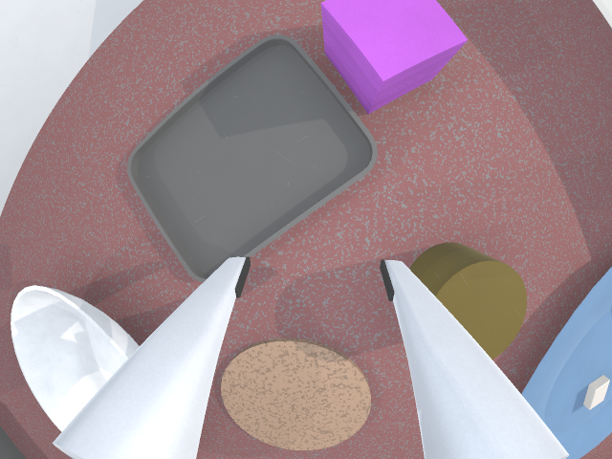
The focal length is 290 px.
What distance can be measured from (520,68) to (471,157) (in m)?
0.074

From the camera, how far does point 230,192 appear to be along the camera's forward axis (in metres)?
0.152

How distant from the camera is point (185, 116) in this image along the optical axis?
5.84 inches

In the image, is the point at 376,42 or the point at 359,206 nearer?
the point at 376,42

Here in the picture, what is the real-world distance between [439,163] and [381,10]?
0.084 meters

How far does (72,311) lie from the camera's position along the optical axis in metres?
0.165

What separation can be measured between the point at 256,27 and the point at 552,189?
0.670 feet

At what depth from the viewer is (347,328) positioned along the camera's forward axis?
159mm

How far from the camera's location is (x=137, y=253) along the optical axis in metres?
0.166

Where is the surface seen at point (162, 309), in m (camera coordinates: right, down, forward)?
(-0.093, 0.052, 0.169)

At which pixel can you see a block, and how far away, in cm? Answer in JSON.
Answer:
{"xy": [387, 45], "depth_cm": 9.1}

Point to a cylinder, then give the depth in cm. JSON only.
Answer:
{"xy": [475, 293], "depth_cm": 10.6}

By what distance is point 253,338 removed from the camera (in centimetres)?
16.5

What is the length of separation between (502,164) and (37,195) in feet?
1.108

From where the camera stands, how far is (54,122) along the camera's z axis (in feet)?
0.528

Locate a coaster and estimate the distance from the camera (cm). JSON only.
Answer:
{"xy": [295, 394], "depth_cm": 16.4}

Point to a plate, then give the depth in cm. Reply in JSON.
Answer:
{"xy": [602, 349], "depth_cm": 14.0}

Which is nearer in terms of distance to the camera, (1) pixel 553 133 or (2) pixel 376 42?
(2) pixel 376 42

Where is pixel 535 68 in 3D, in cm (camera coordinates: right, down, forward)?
(14.5, -10.3, 12.6)

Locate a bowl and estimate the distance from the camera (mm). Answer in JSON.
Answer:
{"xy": [65, 349], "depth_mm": 178}

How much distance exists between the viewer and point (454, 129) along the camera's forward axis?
0.138 m

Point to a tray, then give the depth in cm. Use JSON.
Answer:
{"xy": [249, 156], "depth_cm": 14.8}
